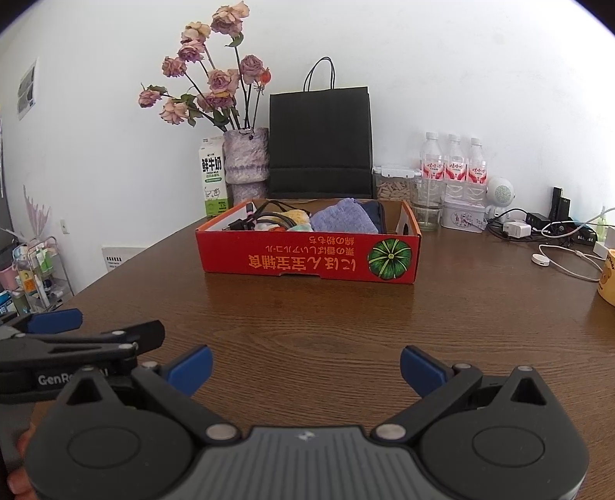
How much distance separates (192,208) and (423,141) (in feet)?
2.51

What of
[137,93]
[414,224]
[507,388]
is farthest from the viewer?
[137,93]

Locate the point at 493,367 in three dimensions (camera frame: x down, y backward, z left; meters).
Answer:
(0.108, -0.217, -0.179)

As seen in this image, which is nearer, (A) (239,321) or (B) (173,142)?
(A) (239,321)

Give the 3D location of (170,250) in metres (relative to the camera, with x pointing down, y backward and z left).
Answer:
(-0.004, -0.566, 0.290)

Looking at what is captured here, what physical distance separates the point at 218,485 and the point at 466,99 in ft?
2.79

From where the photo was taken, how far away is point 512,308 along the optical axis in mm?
304

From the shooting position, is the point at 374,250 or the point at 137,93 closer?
the point at 374,250

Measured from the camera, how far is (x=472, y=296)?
13.33 inches

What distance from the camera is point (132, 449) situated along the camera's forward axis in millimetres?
39

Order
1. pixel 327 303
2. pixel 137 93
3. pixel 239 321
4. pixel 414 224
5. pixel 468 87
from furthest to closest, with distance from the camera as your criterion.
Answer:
pixel 137 93 > pixel 468 87 > pixel 414 224 > pixel 327 303 > pixel 239 321

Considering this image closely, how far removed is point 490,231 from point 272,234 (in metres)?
0.53

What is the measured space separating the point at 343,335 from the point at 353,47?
741 millimetres

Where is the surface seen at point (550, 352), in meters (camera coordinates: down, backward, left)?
(0.103, -0.218, -0.268)

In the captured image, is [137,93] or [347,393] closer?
[347,393]

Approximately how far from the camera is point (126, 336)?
0.423 feet

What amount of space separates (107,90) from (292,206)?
1.04m

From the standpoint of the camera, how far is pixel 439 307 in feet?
1.05

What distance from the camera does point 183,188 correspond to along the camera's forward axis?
93.1 cm

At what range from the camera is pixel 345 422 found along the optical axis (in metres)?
0.18

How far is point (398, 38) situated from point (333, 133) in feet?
1.17

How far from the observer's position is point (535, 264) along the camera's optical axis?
0.42 m

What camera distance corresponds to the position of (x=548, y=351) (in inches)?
8.62
